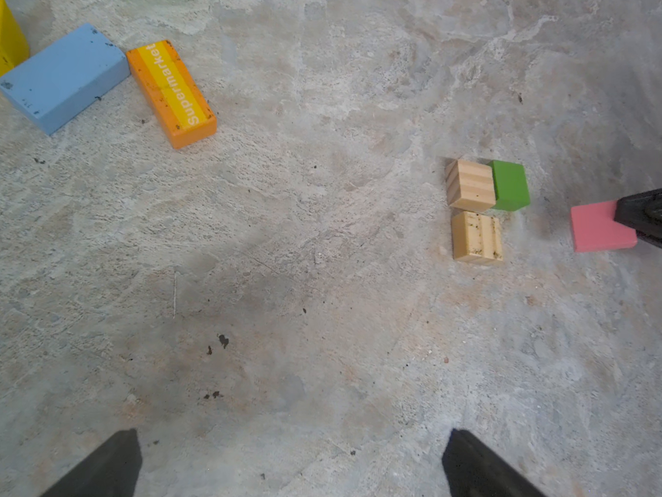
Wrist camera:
With point (51, 127) as zero, what's the depth of point (460, 3)? [cm] Just the number.
Answer: 16.7
Is point (404, 463) farther from the camera than point (242, 8)?
Answer: no
Find the distance between point (587, 341) and the camera. [cm] Just the number.
Answer: 26.9
Guess how far point (12, 153) is from the lens. [cm] Just the number.
Answer: 15.8
How far off is point (596, 68) from whoever took this picture? [cm] Just the number.
Answer: 38.0
Straight-line distance, point (596, 68) to point (12, 153)? [cm] Just the number.
Answer: 50.9
